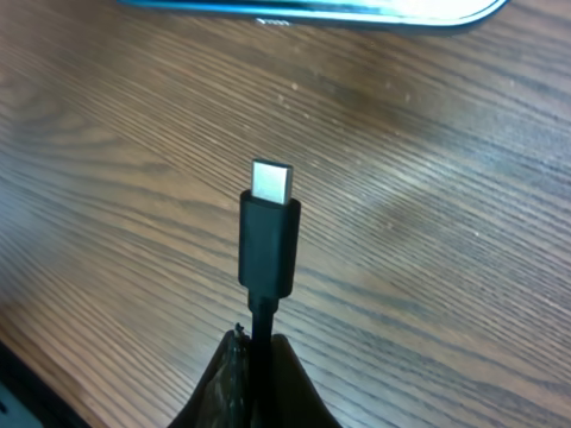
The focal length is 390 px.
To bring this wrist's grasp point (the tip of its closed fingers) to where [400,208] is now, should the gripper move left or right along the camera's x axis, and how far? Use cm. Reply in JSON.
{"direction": "right", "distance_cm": 6.7}

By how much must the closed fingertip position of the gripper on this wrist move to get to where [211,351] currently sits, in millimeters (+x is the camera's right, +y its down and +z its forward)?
(-43, 55, 155)

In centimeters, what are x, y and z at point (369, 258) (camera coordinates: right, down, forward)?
(4.6, 2.5, 21.8)

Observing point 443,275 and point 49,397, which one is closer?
point 443,275

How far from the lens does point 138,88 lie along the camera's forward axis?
0.268 meters

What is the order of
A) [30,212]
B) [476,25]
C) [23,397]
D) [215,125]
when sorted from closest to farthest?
[476,25] < [215,125] < [23,397] < [30,212]

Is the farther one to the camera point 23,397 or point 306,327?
point 23,397

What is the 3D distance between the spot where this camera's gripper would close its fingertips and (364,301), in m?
0.134

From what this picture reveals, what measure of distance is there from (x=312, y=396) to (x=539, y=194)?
7.07 inches

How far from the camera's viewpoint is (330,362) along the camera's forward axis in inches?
8.85

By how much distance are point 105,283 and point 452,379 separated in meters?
0.234

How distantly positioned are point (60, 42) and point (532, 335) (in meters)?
0.370

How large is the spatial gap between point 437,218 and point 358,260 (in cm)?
4.7

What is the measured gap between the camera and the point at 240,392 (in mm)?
65

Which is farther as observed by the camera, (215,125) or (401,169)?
(215,125)

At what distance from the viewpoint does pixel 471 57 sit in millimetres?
202

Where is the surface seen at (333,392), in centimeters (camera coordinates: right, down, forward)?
(2.8, 10.3, 22.4)

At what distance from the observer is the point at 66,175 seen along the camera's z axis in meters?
0.290

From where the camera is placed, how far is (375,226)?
8.54 inches

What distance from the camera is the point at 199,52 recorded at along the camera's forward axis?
0.252m

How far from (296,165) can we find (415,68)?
83 millimetres

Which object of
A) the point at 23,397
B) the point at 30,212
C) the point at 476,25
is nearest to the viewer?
the point at 476,25

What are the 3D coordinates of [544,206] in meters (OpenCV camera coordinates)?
(0.125, -0.004, 0.192)

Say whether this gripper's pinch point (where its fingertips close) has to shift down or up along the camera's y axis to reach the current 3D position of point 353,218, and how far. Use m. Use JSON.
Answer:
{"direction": "up", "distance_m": 0.032}

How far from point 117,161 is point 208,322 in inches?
5.26

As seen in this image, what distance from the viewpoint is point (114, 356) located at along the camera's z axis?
0.903 feet

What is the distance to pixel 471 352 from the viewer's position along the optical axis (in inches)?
7.95
